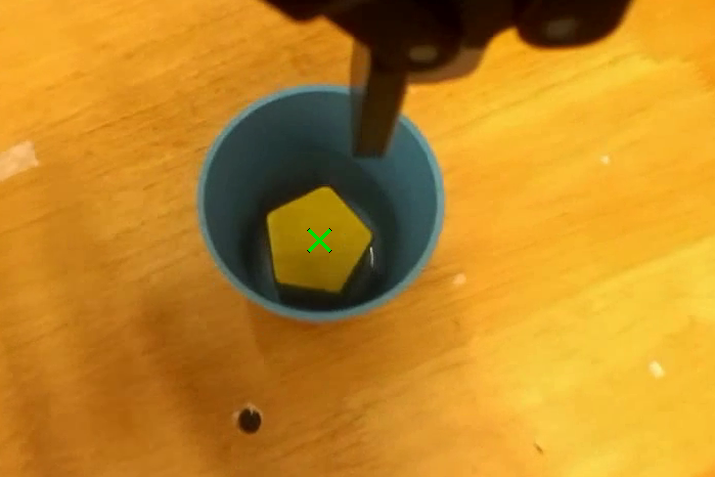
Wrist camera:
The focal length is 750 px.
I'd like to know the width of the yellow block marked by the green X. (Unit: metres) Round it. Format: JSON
{"result_m": 0.04}

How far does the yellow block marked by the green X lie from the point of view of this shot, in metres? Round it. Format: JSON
{"result_m": 0.31}

